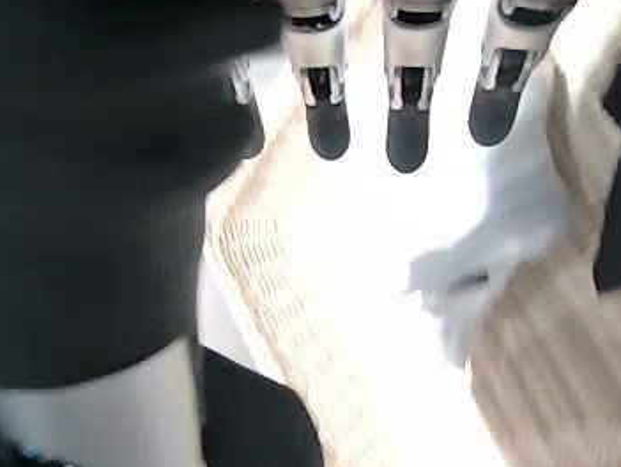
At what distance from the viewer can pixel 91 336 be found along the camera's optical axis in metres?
0.08

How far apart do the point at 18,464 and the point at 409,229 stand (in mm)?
273

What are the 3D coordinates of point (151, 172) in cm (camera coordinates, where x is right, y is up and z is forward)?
(-1.9, 0.7, 6.9)

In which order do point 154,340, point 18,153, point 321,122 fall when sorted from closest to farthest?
point 18,153, point 154,340, point 321,122

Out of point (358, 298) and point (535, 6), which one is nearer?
point (535, 6)

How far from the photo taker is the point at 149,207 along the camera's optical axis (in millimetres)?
71

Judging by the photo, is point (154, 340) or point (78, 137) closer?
point (78, 137)

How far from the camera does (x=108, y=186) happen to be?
0.222ft

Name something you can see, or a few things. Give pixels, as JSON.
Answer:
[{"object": "pale cloth", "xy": [503, 236]}]

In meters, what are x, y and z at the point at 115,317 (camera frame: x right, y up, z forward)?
(-0.028, -0.012, 0.080)

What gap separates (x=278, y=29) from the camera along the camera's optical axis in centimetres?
7.1

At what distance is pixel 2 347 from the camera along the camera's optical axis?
0.256 ft

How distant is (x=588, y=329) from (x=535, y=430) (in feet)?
0.23

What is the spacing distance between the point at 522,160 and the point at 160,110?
0.27 metres

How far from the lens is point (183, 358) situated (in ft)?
0.33

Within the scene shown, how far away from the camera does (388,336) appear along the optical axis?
36.6cm

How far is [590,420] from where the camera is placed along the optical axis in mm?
293
